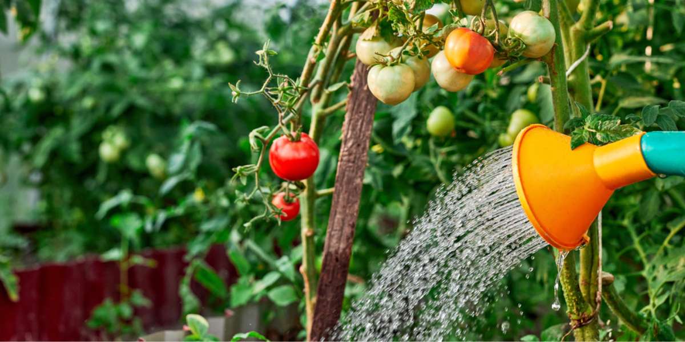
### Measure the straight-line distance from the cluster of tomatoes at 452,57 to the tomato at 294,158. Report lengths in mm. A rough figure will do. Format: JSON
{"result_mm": 232}

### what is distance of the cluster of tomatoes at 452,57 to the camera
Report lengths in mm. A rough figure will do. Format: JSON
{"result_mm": 1152}

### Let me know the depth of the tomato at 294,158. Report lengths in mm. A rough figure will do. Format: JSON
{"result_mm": 1278}

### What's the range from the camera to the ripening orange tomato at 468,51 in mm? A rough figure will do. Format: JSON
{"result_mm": 1132}

